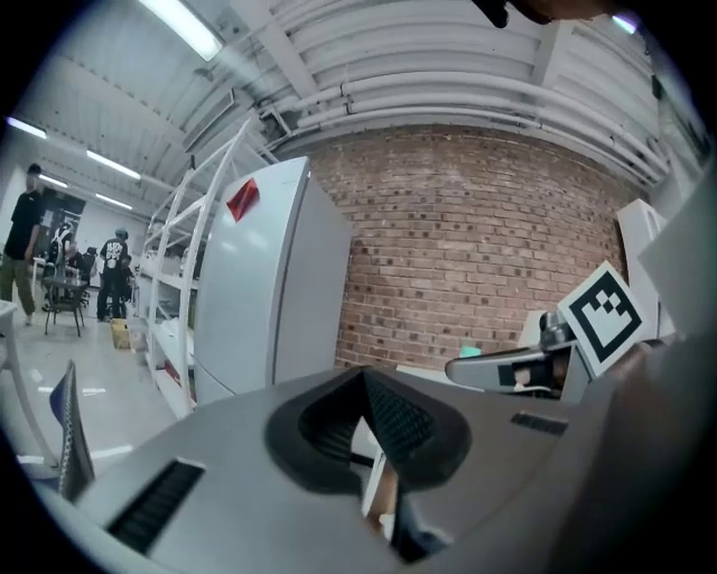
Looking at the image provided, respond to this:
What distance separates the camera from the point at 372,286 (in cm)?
97.9

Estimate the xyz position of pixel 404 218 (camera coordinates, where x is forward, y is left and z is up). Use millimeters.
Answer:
(973, -275, 421)

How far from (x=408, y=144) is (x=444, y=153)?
0.283 metres

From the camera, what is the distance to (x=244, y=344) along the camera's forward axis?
0.451 m

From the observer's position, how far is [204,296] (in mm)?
552

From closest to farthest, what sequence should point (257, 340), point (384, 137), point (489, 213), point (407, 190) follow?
point (257, 340) < point (489, 213) < point (407, 190) < point (384, 137)

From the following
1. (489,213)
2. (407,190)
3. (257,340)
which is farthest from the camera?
(407,190)

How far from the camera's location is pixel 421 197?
956 millimetres

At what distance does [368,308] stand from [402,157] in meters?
1.101

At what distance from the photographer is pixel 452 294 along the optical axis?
84.2 centimetres

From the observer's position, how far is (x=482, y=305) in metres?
0.784

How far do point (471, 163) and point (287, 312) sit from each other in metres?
1.409

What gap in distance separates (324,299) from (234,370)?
44.9 cm

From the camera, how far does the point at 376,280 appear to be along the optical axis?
38.44 inches

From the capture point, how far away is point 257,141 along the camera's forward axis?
73.9 centimetres

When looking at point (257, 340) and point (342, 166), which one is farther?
point (342, 166)

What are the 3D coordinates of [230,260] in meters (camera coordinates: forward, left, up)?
(0.518, 0.467, 0.094)

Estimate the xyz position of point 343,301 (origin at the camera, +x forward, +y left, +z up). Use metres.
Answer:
(1.020, 0.102, -0.087)

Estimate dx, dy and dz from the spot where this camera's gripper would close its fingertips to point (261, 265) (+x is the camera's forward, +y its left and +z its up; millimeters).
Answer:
(357, 306, 119)

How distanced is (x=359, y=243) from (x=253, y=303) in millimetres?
735

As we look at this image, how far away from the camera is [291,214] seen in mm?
477

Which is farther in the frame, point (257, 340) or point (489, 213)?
point (489, 213)

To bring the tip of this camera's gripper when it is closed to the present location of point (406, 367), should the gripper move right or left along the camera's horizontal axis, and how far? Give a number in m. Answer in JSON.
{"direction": "right", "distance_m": 0.243}

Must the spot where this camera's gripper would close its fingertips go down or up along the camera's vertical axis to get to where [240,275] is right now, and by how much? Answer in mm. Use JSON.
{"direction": "up", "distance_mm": 92}

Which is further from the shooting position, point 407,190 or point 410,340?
point 407,190

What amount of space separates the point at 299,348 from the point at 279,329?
14.8cm

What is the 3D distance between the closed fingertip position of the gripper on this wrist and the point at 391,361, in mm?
874
